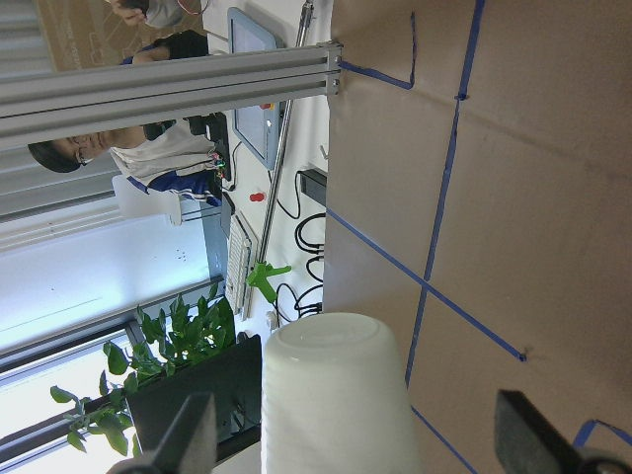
Compared with the fingertips, the white plastic cup seen at 336,396 sits off to the side by 5 mm left.
The remaining forward travel before the fingers are even with the white plastic cup seen at 336,396 is 11 mm.
